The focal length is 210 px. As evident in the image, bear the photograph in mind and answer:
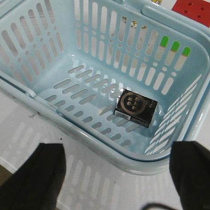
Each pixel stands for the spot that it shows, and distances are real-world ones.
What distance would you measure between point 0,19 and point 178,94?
0.999 feet

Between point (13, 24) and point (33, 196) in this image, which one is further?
point (13, 24)

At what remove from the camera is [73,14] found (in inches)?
15.89

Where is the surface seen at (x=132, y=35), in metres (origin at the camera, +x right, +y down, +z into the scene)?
(0.047, -0.119, 0.365)

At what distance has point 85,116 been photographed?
1.397 feet

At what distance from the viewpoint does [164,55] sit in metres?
0.359

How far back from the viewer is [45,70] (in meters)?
0.450

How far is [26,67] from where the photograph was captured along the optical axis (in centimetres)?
40.0

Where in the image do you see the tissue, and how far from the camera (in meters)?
(136, 107), 0.408 meters

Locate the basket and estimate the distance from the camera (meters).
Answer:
(14, 87), 0.253 meters

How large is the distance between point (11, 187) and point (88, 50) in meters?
0.409

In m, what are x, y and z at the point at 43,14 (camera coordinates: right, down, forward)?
(-0.105, -0.153, 0.369)

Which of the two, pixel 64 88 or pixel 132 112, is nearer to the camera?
pixel 132 112

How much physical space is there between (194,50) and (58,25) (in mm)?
252

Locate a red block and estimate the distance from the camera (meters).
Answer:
(194, 10), 0.454 meters

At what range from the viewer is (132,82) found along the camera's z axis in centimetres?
45.7

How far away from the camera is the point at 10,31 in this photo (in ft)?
1.080

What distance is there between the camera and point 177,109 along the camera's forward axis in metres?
0.325

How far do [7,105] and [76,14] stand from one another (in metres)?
0.223

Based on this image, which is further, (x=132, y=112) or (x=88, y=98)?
(x=88, y=98)
